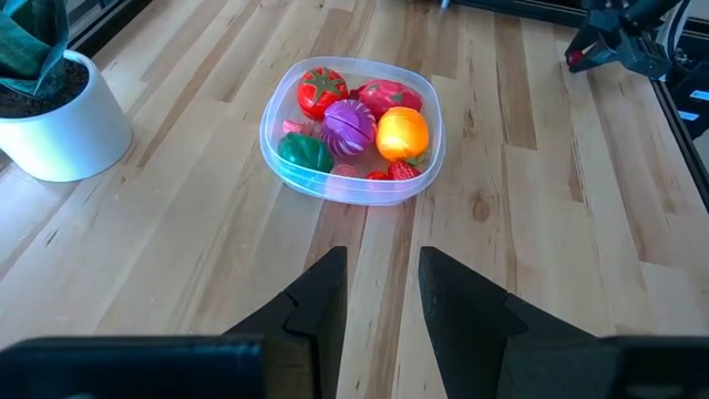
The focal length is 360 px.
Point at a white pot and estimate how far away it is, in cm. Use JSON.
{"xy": [55, 122], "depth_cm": 27.3}
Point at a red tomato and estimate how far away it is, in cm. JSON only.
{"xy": [321, 90], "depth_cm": 35.2}
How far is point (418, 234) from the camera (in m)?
0.325
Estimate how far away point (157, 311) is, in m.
0.266
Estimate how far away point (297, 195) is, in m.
0.334
